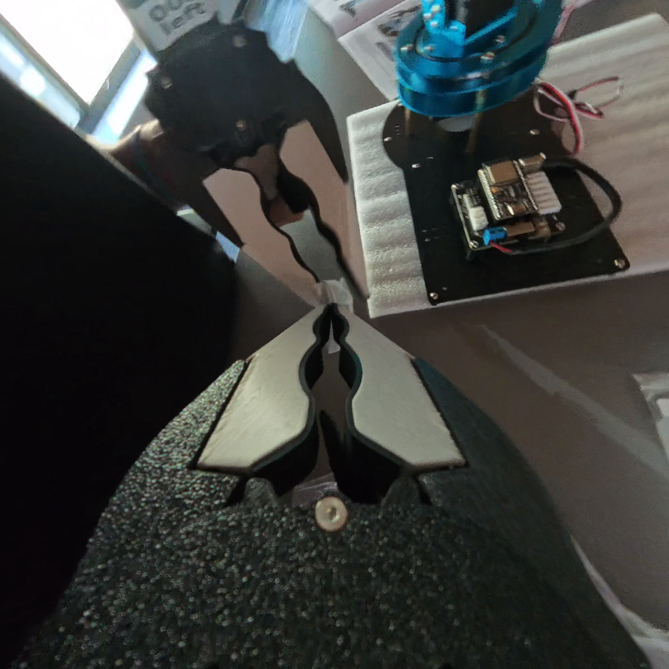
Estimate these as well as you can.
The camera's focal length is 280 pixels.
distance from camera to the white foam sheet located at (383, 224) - 0.271 m.
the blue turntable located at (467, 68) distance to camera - 0.206 m.
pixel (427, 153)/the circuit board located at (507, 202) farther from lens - Pixel (427, 153).
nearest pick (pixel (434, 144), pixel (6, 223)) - Pixel (6, 223).
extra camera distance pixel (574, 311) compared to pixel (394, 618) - 0.160 m.
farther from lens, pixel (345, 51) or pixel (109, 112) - Pixel (109, 112).
